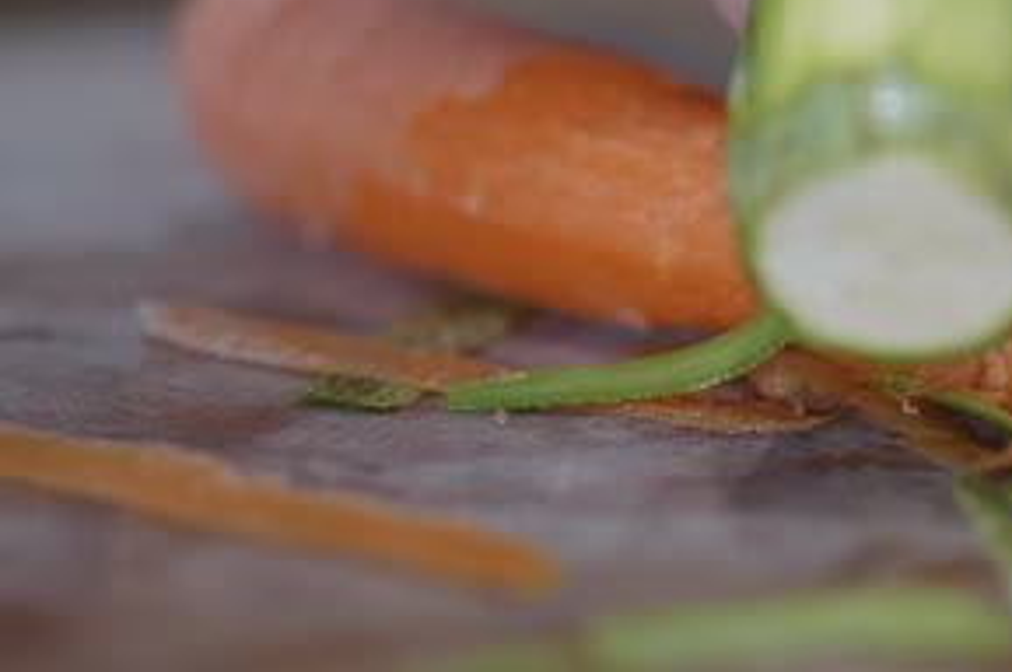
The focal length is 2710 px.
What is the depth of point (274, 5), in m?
0.44
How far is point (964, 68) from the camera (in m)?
0.29
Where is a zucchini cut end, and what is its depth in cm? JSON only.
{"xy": [898, 260], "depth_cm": 29.5}
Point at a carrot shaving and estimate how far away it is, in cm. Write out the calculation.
Position in the image: (425, 365)
Edge pixels: (138, 316), (824, 421)
Apparent span = sqrt((824 - 138)**2 + (421 - 316)**2) = 694 px
True span ~ 9.3 cm
Depth = focal length * true span / apparent span = 2710 * 9.3 / 694 = 36.3 cm
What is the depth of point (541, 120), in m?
0.39
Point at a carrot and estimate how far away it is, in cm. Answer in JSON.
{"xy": [555, 166], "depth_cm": 37.9}
